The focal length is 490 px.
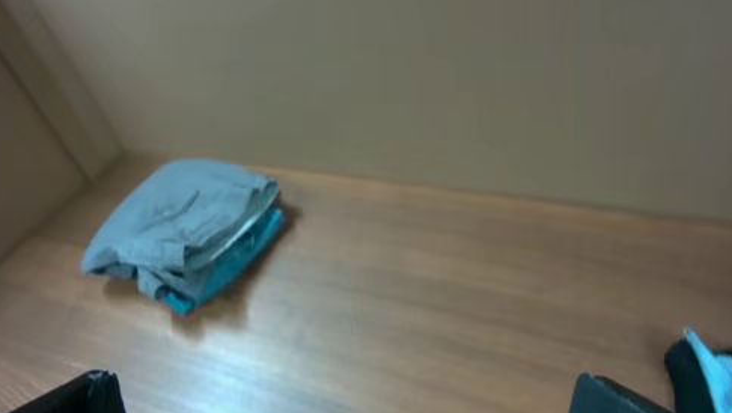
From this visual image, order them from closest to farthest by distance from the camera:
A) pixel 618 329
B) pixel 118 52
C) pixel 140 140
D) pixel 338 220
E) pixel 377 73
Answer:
pixel 618 329, pixel 377 73, pixel 338 220, pixel 118 52, pixel 140 140

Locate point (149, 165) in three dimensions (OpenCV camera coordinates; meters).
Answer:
(-0.465, -0.089, 1.032)

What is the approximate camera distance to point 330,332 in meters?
0.64

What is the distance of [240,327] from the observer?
0.67 metres

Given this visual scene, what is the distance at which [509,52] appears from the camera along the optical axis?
0.59m

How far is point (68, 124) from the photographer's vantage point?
0.97 m

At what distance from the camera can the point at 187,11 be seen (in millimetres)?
740

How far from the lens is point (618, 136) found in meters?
0.61

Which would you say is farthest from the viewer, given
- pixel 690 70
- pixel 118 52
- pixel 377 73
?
pixel 118 52

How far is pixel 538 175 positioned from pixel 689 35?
248 mm

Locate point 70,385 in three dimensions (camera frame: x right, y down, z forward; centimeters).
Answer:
(-4.9, 3.0, 7.8)

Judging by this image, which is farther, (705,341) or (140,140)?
(140,140)

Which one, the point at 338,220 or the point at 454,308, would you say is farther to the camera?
the point at 338,220

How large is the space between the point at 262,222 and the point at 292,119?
0.597 ft

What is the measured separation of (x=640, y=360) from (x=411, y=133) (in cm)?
41.3

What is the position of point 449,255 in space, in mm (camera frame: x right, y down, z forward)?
(116, 69, 692)

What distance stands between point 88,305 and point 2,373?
0.475 ft

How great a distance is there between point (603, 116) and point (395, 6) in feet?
0.94

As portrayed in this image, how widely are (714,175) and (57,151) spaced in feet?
3.63

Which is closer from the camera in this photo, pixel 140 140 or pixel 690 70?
pixel 690 70

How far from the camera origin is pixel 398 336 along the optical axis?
0.61 m

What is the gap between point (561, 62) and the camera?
575 millimetres

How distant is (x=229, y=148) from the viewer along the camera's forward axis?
0.94 metres
